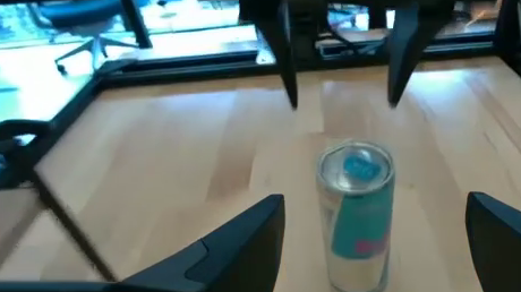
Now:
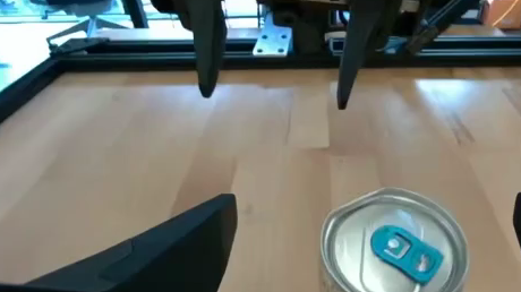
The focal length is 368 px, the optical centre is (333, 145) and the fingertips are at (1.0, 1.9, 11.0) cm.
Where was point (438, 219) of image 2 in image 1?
[381, 152]
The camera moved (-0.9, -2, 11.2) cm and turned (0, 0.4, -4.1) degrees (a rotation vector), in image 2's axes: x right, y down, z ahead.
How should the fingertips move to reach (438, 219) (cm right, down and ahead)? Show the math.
Same point in image 1: (381, 152)
Lens distortion: small
Without the rotation = (381, 152) rotated by (0, -0.4, 4.1) degrees = (378, 155)
Disparity in y = 155 - 219 = -64 px
Pixels from centre = 155 - 145 = 10 px
Depth = (focal length * move down - pixels from centre * move ahead) / disparity = (368 * (-2) - 10 * 11.2) / (-64) = (-736 - 112) / (-64) = -848 / (-64) = 13.2 cm
Right of the camera = (x - centre x) * depth / focal length = (438 - 333) * 13.2 / 368 = 3.8 cm
Down from the camera = (y - centre y) * depth / focal length = (219 - 145) * 13.2 / 368 = 2.7 cm
From the fingertips = (right, down, depth) - fingertips = (3.8, 2.7, 13.2) - (1.0, 1.9, 11.0) = (2.8, 0.8, 2.2) cm
Between the fingers? no
